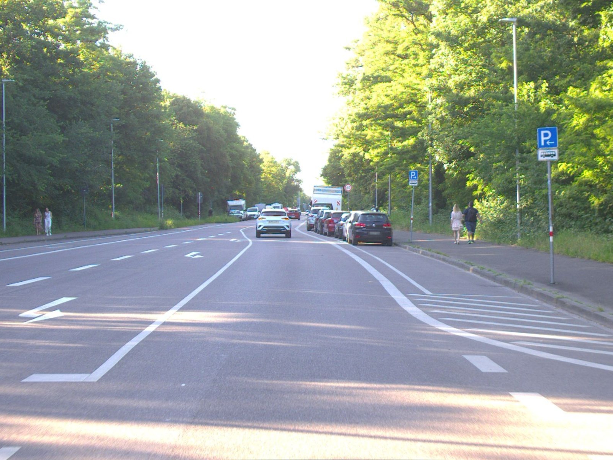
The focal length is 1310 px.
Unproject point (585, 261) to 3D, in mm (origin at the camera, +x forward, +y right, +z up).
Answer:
(35666, 7616, -841)

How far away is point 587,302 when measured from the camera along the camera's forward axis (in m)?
21.7

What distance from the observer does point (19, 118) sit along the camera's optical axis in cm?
7272

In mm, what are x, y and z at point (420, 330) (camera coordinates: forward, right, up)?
(17009, 1477, -1289)

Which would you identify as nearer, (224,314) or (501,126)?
(224,314)

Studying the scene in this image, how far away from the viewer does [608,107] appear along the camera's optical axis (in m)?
43.4

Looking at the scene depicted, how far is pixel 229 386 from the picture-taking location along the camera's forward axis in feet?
36.4

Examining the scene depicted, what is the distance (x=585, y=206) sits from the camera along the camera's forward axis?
4243 centimetres

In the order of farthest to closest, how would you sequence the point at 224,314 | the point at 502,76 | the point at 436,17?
the point at 436,17 > the point at 502,76 > the point at 224,314

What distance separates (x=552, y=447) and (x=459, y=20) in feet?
190

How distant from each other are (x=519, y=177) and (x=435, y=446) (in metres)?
45.0

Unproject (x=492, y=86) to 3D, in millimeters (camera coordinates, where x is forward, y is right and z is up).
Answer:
(62821, 8939, 6840)

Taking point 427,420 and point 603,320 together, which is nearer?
point 427,420

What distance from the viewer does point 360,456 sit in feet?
26.9

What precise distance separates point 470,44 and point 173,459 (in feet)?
188

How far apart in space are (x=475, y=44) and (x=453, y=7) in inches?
111

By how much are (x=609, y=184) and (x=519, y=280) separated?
14.3 metres

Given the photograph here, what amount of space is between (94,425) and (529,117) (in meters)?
42.8

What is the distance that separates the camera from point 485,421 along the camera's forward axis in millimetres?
9624

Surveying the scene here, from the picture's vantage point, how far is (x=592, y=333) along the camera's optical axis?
1732 centimetres

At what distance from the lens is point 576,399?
10.9 m

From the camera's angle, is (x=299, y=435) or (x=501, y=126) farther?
(x=501, y=126)

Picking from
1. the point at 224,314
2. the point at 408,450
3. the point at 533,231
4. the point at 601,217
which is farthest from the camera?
the point at 533,231
